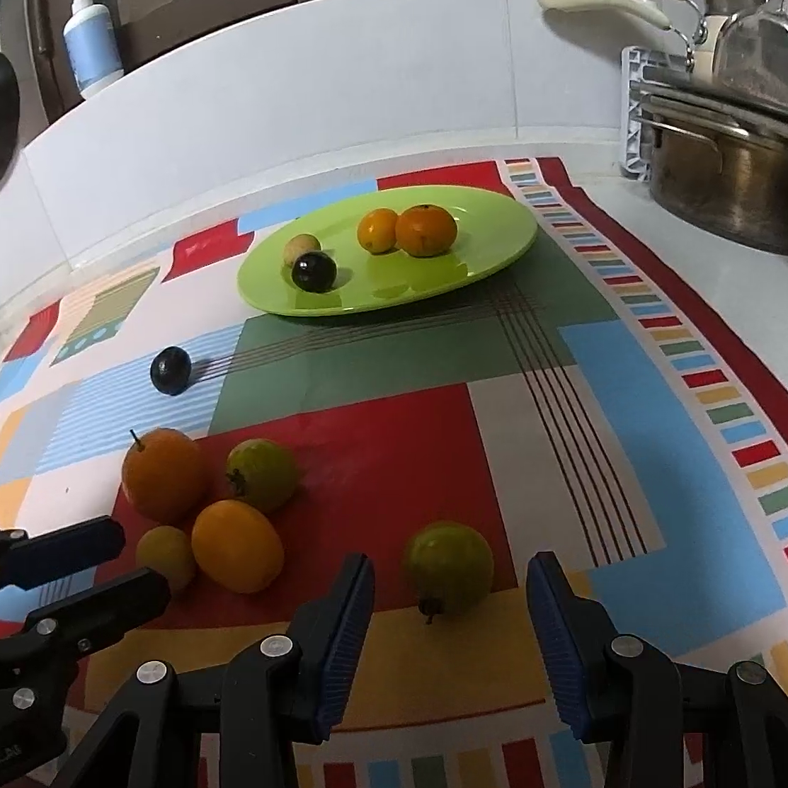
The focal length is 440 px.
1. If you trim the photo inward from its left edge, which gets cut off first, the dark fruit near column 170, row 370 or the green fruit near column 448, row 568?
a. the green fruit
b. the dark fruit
b.
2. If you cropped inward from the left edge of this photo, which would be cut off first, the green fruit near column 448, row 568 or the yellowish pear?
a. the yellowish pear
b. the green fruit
a.
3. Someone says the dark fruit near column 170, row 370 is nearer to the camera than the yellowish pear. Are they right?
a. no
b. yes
a.
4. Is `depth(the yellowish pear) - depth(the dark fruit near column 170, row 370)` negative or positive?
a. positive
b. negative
b.
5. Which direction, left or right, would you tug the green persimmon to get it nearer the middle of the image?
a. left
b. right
b.
